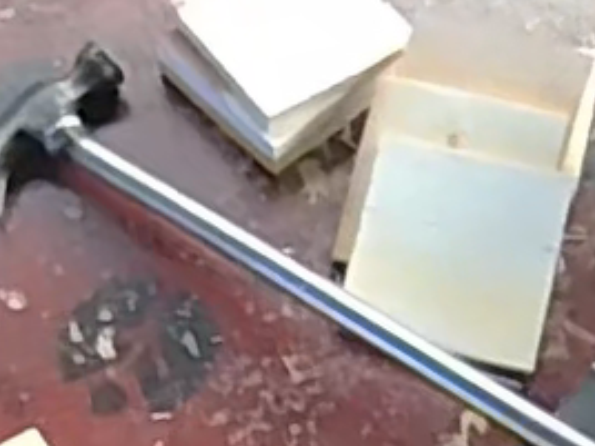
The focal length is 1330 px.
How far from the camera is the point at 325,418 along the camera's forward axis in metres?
0.57

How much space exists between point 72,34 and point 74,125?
0.08 m

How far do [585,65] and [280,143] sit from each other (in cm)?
14.7

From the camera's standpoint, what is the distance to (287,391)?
57.5 centimetres

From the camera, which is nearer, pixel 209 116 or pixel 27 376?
pixel 27 376

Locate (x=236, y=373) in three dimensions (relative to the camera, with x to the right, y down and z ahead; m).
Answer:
(-0.027, 0.066, 0.579)

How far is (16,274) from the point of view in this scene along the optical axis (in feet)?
2.01

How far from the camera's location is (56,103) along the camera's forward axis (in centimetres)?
63.9

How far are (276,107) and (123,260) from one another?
0.328ft

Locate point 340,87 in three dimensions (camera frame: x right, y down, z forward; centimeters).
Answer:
(2.1, -6.4, 63.1)

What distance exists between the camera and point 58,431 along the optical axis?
56.6 centimetres

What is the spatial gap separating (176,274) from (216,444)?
0.286 ft

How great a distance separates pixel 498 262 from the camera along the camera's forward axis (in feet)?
1.92

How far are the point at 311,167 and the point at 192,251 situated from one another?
2.85 inches

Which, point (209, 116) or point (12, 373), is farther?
point (209, 116)

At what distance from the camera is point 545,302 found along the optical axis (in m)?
0.58

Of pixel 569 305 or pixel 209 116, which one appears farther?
pixel 209 116

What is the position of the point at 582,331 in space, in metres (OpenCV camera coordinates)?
(0.127, 0.048, 0.585)

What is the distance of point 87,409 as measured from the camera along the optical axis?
1.876ft

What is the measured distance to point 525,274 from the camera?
0.58 metres

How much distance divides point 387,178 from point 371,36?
78mm
